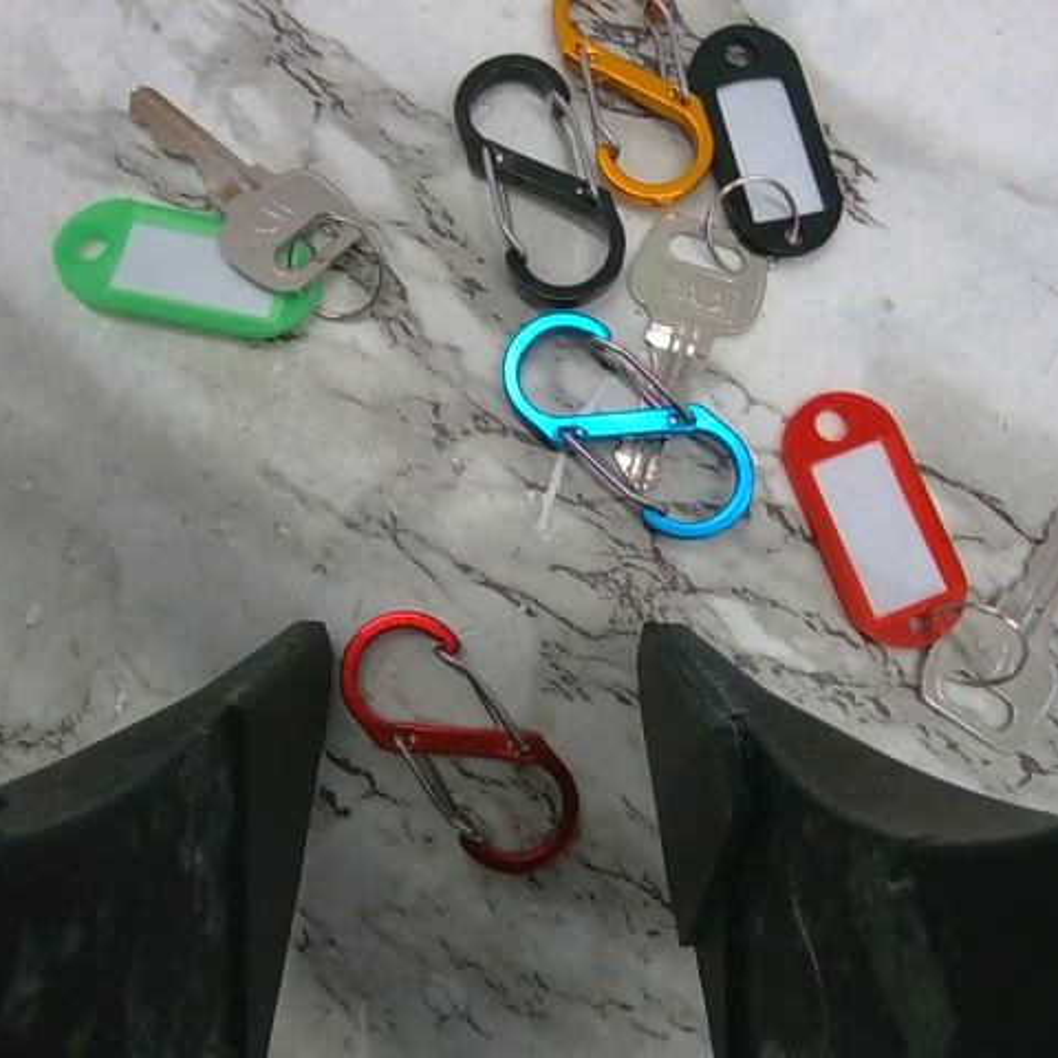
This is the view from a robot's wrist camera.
Input: Is the silver key near (267, 208) to the left or right of the blue carabiner in the image? Return JSON.
Output: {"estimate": "left"}
Input: Does the width of the red tag near (860, 490) exceed 0.05 m? Return JSON.
Output: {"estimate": false}
Input: Picture-wise, does getting the metal key near (1028, 693) to the blue carabiner require moving it down or up? Return JSON.
Output: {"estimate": "up"}
Input: Which direction on screen, down or up, brings the silver key near (267, 208) to the blue carabiner? Return JSON.
Output: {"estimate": "down"}
Input: Which is it in the photo: is the metal key near (1028, 693) to the left or to the right of the green tag near (135, 258)? Return JSON.
Output: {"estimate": "right"}
